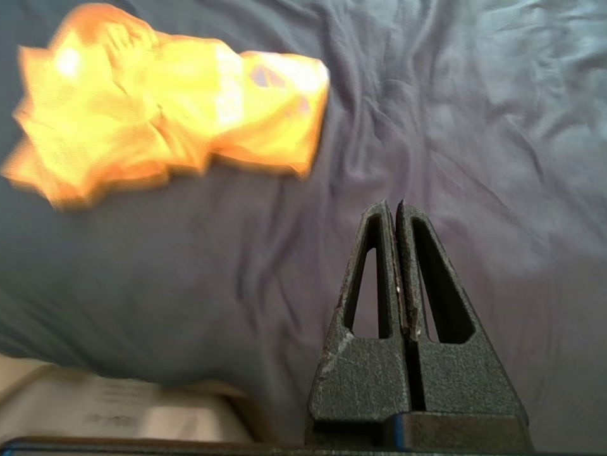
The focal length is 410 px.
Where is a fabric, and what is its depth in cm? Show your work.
Location: (145, 100)
Endpoints: (25, 96), (316, 143)
Apparent span = sqrt((316 - 25)^2 + (143 - 96)^2) = 295 px
Physical span: about 27.8 cm
Depth = focal length * physical span / apparent span = 410 * 27.8 / 295 = 38.6 cm
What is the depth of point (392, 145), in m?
0.400
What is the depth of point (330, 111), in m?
0.432
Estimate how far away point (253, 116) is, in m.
0.381
